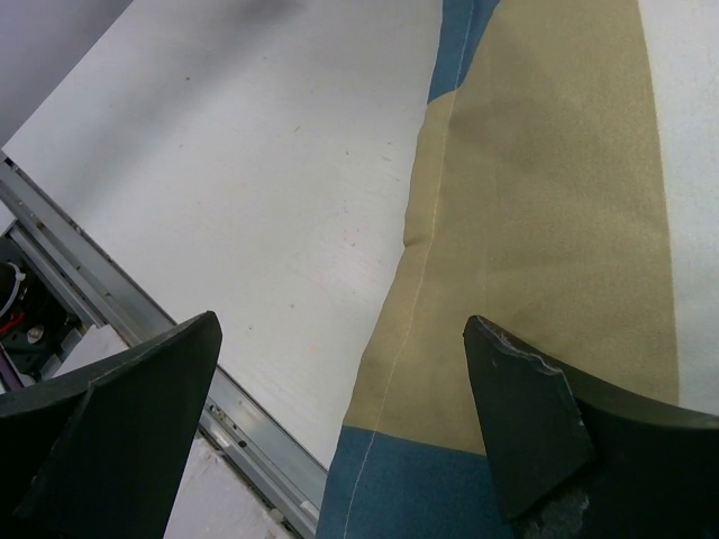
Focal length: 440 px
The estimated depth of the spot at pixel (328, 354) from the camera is 31 cm.
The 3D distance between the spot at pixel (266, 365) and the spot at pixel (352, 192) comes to 15 cm.
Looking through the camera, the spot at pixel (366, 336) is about 30 cm away.
